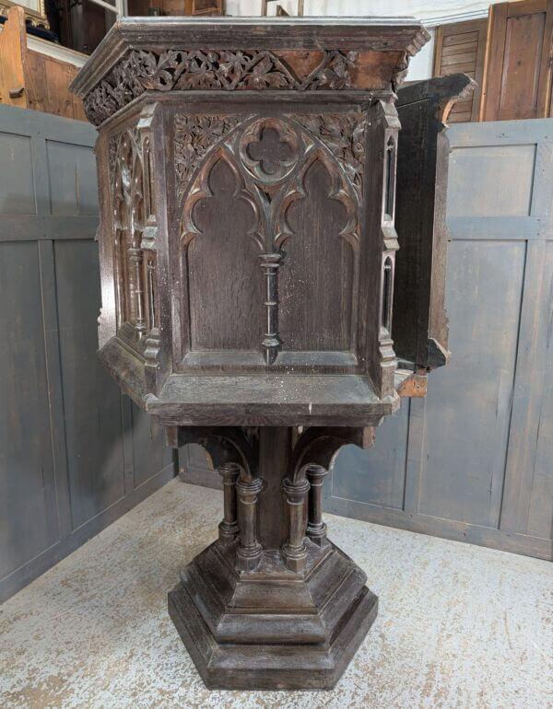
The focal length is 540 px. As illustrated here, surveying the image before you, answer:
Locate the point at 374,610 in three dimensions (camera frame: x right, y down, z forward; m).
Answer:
(0.34, 0.88, 1.83)

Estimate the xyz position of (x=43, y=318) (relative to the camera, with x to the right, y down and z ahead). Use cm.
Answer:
(-88, -14, 203)

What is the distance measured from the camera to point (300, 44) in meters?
1.09

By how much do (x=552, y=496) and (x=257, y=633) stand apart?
1.34 metres

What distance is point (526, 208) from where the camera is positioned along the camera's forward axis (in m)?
2.05

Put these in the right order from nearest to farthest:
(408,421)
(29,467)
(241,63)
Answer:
(241,63) < (29,467) < (408,421)

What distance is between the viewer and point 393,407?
4.03 feet

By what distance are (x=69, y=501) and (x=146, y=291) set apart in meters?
1.25

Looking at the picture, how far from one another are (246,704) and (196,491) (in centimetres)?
135

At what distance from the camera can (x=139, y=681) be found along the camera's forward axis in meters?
1.59

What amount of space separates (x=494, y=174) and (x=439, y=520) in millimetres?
1474

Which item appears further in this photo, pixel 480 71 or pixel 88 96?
pixel 480 71

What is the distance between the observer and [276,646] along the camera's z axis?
1.59m

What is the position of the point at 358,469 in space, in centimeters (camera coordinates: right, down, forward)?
(38, 54, 251)

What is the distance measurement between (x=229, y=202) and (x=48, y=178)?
3.55 feet

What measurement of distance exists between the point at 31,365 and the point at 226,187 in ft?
3.84

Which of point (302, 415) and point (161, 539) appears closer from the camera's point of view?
point (302, 415)

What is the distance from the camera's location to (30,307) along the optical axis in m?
1.97

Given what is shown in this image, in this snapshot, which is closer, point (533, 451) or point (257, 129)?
point (257, 129)

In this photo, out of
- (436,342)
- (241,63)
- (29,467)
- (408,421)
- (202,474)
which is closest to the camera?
(241,63)

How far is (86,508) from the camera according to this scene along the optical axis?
2.30 meters

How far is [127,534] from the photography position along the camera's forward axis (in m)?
2.37

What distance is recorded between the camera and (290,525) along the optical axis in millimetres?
1679
